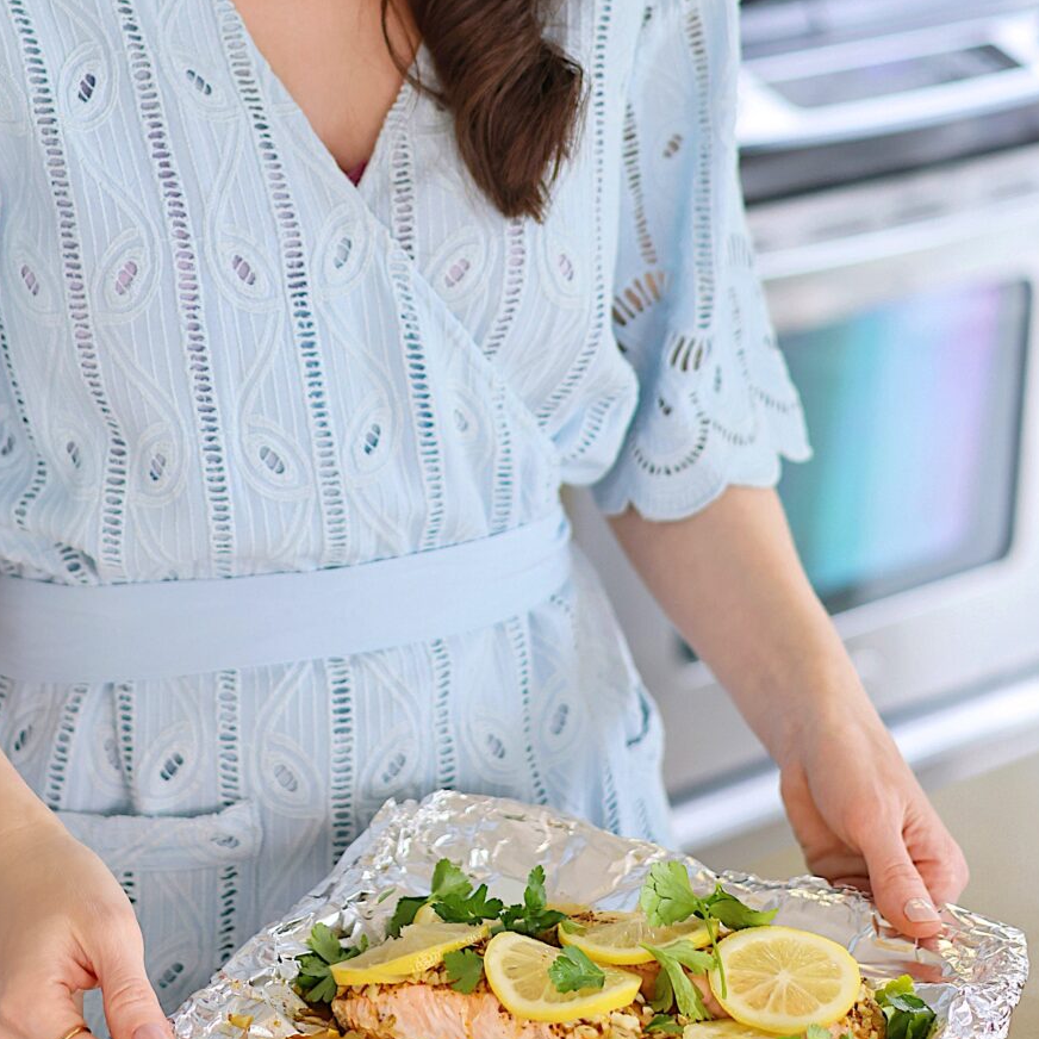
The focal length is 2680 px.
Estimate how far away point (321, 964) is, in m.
1.023
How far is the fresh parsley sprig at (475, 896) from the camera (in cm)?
103.5
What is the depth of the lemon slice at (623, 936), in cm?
101.5
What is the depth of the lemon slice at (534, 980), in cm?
96.5
